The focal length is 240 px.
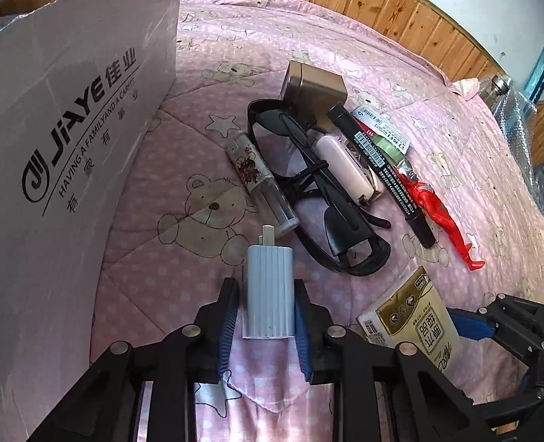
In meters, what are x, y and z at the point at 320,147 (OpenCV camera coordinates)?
(0.038, -0.058, 0.179)

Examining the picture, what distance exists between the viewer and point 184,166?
158 millimetres

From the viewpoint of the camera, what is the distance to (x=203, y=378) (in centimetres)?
6.3

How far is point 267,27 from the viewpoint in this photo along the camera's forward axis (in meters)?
0.353

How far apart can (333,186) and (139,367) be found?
139mm

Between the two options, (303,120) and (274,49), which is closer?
(303,120)

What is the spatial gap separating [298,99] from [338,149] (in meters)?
0.058

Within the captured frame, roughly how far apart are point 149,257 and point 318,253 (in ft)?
0.321

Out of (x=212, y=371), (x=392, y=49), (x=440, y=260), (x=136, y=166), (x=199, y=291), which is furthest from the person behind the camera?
(x=392, y=49)

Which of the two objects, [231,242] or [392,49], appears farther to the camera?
[392,49]

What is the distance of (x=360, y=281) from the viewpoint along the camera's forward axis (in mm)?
145

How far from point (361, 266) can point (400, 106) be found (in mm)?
300

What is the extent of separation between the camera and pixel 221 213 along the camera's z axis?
14.6 centimetres

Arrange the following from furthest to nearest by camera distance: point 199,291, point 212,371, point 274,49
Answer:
point 274,49, point 199,291, point 212,371

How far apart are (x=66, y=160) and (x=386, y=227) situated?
0.658 ft

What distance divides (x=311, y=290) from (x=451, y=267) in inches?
5.74

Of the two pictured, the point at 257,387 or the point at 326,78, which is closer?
the point at 257,387

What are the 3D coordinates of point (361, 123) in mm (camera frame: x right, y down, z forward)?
(92, -99, 218)

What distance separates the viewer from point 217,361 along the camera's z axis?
6.7 centimetres

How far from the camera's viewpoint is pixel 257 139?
0.608 feet

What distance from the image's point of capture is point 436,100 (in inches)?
15.48

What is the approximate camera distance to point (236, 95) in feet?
0.691

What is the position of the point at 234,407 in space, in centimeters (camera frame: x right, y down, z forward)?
(-1.8, 9.4, 9.4)
